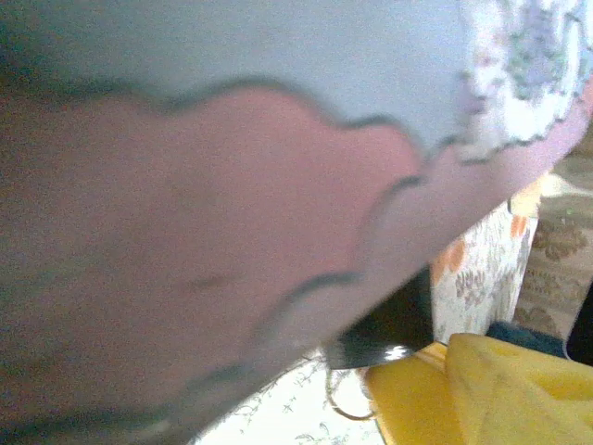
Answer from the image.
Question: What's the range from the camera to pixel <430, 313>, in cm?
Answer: 9.6cm

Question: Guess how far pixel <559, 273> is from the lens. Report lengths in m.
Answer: 0.527m

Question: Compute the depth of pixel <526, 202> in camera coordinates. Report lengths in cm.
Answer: 34.6cm

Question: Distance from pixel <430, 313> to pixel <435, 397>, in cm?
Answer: 2.1cm

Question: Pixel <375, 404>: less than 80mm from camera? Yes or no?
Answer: no

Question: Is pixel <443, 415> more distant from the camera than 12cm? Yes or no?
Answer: no

